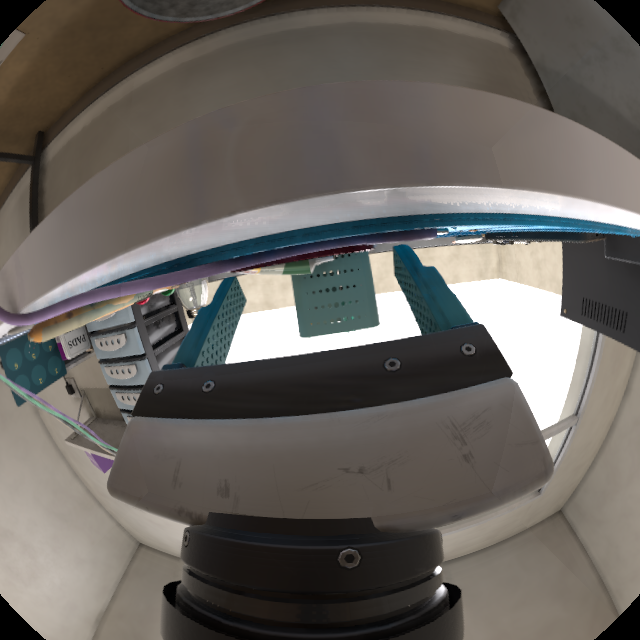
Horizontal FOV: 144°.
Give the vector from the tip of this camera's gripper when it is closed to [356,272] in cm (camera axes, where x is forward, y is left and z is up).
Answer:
(23.8, -6.0, 4.6)

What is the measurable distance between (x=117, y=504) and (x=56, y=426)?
0.591m

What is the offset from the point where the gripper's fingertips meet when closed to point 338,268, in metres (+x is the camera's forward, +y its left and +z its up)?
(0.237, -0.032, 0.052)

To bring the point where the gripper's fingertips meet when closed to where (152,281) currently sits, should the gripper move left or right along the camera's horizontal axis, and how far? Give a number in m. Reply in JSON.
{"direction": "left", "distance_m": 0.055}

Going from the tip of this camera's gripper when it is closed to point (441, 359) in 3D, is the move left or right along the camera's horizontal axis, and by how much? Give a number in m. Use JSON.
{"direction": "right", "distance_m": 0.033}

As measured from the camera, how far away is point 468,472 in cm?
3.5

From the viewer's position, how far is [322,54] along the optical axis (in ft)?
1.127

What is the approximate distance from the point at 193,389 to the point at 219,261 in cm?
4.6

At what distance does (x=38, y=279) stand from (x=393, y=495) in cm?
10.7

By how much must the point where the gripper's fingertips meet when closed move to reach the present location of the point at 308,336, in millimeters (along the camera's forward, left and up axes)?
(262, 16, -55)

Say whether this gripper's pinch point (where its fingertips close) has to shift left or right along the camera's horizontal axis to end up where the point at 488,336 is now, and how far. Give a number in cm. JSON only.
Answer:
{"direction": "right", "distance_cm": 4.9}

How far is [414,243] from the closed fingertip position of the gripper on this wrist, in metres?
0.358

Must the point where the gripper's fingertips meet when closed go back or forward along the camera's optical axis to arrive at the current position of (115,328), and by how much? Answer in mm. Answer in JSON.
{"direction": "forward", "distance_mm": 168}

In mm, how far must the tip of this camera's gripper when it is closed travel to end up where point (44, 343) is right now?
511

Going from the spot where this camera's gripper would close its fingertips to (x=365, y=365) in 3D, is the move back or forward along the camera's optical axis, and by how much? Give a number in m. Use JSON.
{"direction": "back", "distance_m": 0.089}

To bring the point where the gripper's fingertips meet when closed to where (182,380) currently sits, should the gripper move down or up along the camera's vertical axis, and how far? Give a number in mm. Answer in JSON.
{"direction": "down", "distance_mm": 47}

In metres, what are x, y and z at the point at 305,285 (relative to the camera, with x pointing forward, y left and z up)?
(0.393, 0.023, 0.054)

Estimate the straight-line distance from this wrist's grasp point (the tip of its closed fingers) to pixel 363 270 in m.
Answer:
0.252

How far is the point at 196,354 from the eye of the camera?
99 mm

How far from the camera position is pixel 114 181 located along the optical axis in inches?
1.38
